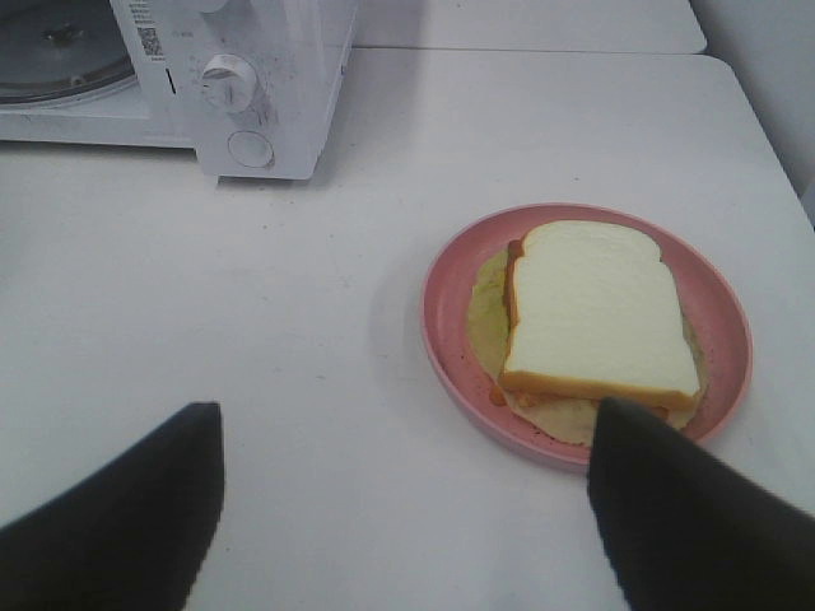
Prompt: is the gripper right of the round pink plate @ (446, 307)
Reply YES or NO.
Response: NO

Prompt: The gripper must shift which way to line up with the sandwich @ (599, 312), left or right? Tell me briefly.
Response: That's right.

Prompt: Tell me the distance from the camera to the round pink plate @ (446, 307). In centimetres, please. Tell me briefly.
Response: 44.7 cm or so.

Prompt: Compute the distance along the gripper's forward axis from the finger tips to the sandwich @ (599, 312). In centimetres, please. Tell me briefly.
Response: 25.9 cm from the fingertips.

